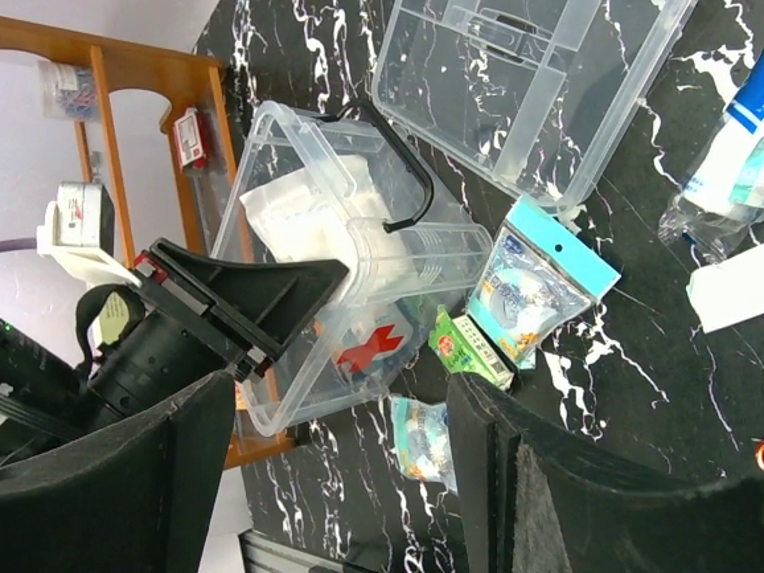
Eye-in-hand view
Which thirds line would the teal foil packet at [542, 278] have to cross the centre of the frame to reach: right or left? Left.
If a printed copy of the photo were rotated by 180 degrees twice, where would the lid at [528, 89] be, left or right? Right.
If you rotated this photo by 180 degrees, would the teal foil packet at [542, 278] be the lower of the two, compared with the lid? No.
